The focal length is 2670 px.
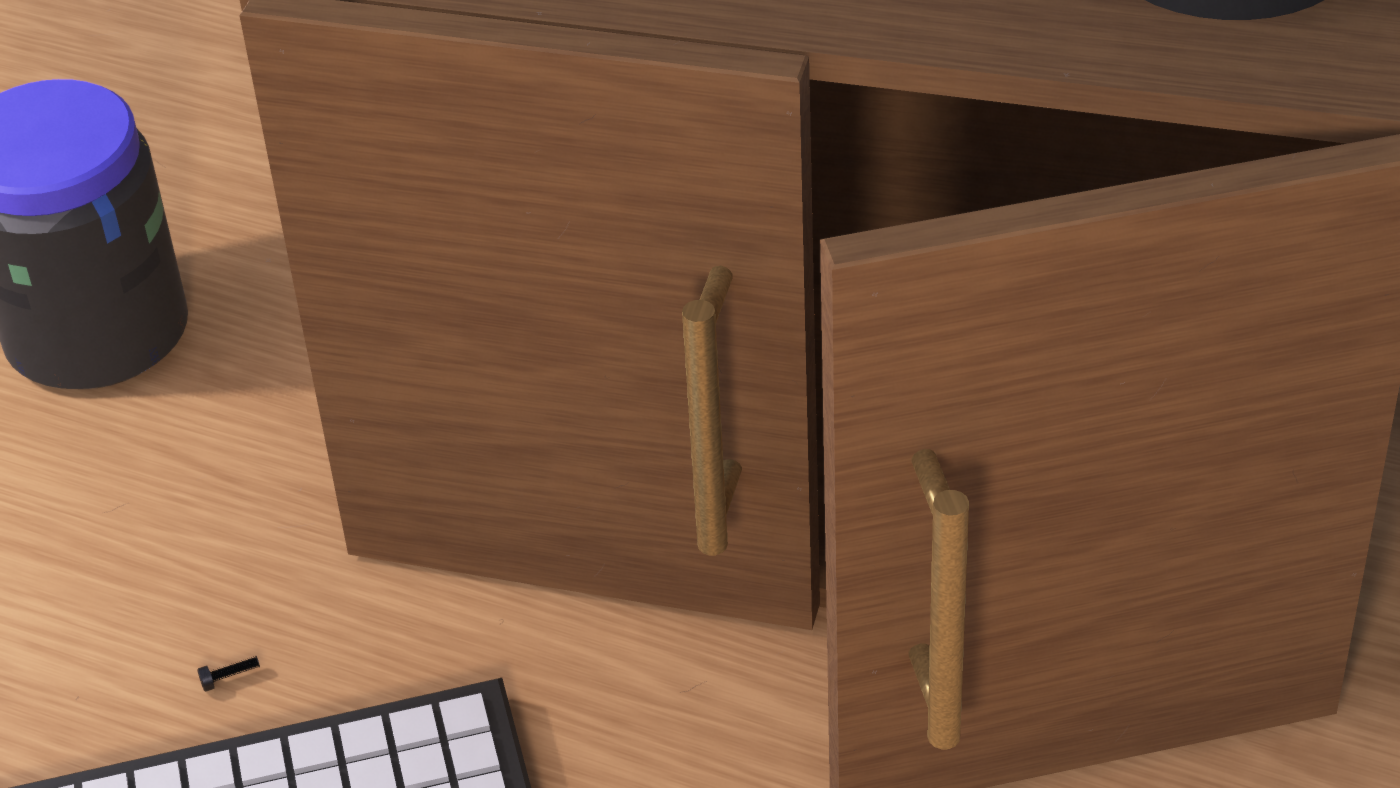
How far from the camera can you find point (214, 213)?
1.233m

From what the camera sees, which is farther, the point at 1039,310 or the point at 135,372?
the point at 135,372

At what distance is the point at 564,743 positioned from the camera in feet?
3.283

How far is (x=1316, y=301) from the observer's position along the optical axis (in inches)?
32.95

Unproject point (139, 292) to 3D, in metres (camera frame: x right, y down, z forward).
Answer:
(-0.236, -0.043, 1.124)

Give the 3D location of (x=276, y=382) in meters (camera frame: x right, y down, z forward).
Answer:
(-0.183, -0.005, 1.149)

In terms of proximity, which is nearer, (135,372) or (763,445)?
(763,445)

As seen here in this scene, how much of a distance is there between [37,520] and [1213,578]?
0.483 meters

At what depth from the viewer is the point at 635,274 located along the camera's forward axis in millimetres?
923

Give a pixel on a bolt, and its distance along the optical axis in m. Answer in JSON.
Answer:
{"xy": [224, 672], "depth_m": 1.025}

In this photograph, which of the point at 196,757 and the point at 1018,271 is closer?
the point at 1018,271

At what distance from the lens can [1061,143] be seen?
42.36 inches

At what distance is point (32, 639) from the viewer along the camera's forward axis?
105.0 cm

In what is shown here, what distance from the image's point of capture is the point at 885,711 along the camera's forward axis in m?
0.930

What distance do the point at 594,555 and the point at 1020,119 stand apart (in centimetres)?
24.6

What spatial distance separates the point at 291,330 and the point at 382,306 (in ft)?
0.711

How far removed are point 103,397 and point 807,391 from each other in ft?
1.176

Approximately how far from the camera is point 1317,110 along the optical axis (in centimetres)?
82.4
